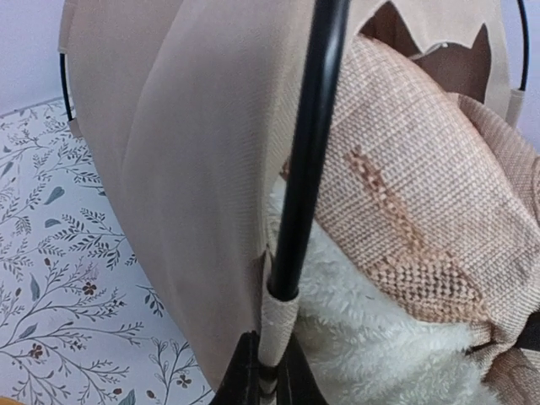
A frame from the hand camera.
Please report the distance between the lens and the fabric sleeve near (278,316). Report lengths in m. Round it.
0.06 metres
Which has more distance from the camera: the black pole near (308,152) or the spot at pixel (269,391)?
The spot at pixel (269,391)
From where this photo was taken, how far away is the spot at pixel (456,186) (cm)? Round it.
7 centimetres
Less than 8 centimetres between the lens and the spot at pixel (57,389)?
No
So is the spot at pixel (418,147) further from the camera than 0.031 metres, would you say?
Yes
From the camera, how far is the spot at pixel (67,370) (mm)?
188 millimetres
